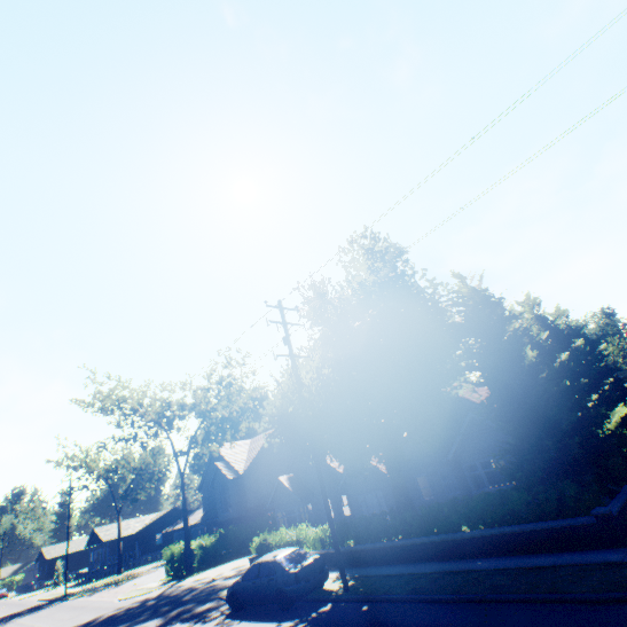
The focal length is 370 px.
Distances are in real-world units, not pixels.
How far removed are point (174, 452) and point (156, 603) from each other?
42.4ft

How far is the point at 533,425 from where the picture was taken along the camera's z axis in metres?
14.0

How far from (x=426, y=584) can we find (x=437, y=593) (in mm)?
1117

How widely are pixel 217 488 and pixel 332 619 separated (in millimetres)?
35386

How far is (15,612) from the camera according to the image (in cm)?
4034

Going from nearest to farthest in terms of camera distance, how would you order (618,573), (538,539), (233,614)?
1. (618,573)
2. (538,539)
3. (233,614)

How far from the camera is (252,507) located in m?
40.6

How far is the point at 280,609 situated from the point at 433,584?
6161 millimetres

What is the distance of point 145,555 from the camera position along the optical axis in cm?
5924

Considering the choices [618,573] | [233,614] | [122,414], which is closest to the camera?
[618,573]

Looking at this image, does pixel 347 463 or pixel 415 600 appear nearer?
pixel 415 600

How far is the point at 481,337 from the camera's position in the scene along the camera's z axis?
16.4m

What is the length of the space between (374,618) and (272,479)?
35.2 m

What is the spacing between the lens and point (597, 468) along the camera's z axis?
12.9 metres

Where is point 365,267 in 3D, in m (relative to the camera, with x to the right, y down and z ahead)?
(2.42, -2.10, 17.01)

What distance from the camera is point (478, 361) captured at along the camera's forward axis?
15.8m

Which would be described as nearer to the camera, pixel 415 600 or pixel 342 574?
pixel 415 600

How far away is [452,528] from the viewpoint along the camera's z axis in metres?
14.3

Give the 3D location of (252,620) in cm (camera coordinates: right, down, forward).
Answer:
(-218, 1109, 1374)

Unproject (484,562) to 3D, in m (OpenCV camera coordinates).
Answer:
(5.63, 8.20, 12.38)

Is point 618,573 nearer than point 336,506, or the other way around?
point 618,573

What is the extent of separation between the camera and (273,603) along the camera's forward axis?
47.0 feet

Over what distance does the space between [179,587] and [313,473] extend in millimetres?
12764
